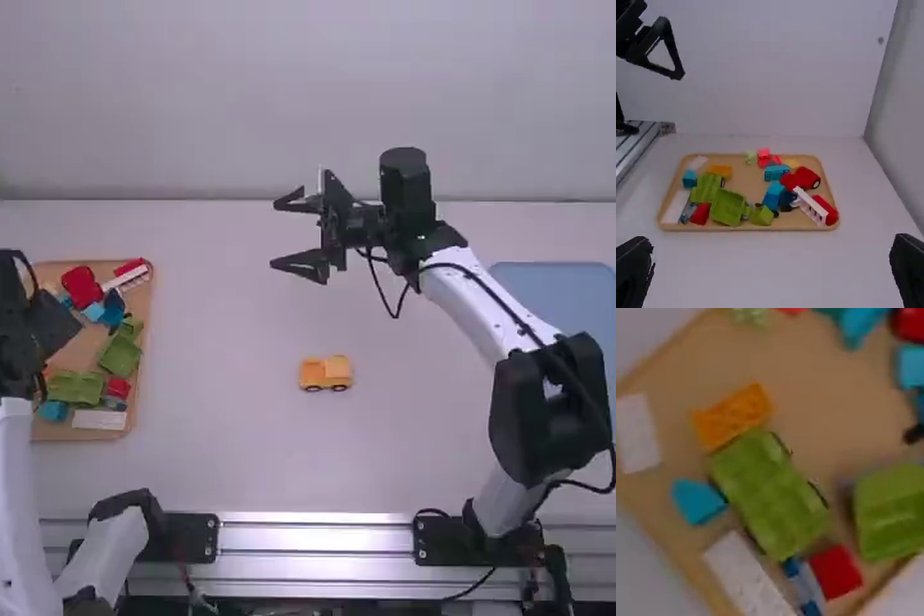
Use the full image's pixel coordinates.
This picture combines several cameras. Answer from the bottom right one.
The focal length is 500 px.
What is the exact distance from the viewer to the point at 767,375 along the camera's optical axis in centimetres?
41.8

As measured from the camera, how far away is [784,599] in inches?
14.76

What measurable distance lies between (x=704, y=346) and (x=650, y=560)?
0.184 meters

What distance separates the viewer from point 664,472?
40.4 cm

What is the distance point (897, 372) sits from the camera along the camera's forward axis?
1.358 feet

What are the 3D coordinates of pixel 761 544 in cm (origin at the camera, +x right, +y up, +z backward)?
(-0.7, -6.1, -37.0)

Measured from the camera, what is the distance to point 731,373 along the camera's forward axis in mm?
420

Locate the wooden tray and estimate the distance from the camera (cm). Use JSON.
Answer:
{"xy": [827, 415], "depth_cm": 40.9}

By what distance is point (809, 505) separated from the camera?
37.1 centimetres

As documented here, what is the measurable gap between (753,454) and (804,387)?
0.078m

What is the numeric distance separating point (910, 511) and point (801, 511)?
80 mm

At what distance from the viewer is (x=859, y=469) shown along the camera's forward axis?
398 millimetres

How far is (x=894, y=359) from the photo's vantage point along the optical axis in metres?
0.416

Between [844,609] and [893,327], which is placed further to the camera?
[893,327]

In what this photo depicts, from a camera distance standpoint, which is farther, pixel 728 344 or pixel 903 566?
pixel 728 344

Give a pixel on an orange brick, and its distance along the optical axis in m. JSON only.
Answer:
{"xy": [731, 415], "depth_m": 0.389}

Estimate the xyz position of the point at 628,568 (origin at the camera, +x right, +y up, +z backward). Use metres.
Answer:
(-0.112, -0.084, -0.394)

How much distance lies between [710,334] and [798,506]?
17.0 centimetres
